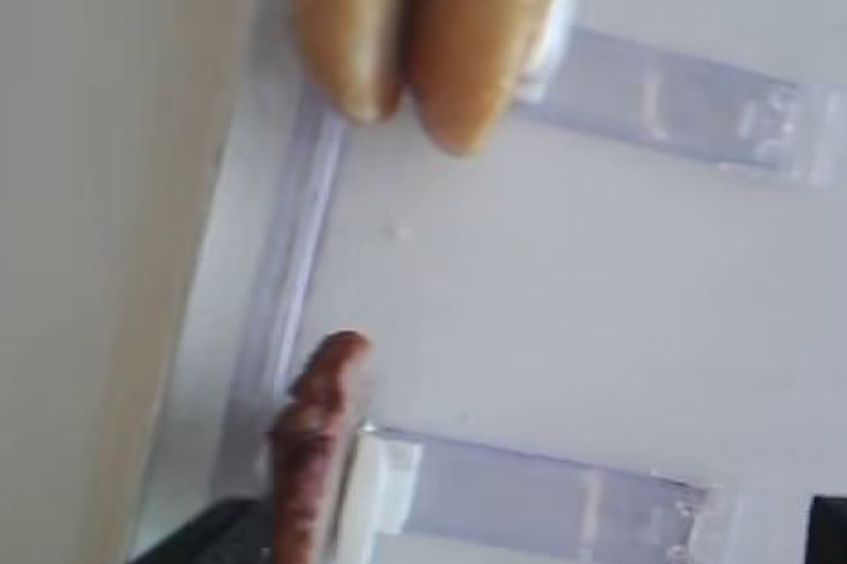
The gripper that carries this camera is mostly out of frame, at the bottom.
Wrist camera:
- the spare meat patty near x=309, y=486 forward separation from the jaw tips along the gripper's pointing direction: 7.8 cm
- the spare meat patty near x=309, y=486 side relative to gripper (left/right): left
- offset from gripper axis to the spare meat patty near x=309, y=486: left by 5.3 cm, down by 3.2 cm
